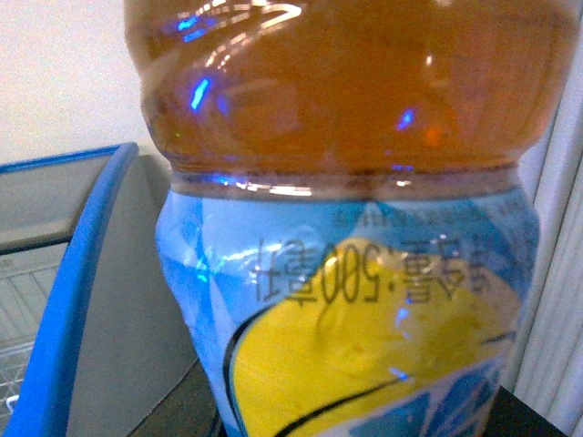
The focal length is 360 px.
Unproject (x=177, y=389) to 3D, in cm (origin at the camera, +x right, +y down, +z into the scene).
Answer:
(-2.2, 3.3, 7.1)

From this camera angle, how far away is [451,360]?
82 mm

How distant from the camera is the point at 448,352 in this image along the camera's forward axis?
0.08m

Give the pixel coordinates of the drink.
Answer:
(345,136)

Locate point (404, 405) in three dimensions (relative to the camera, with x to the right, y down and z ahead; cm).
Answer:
(2.2, 3.6, 7.2)

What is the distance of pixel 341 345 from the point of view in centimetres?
8.9

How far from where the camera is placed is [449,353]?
83 mm

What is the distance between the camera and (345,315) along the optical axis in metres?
0.11

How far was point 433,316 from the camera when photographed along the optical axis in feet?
0.33

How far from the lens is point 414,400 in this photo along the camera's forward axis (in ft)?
0.24

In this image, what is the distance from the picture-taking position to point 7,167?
0.69m

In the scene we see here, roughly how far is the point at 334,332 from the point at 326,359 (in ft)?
0.04
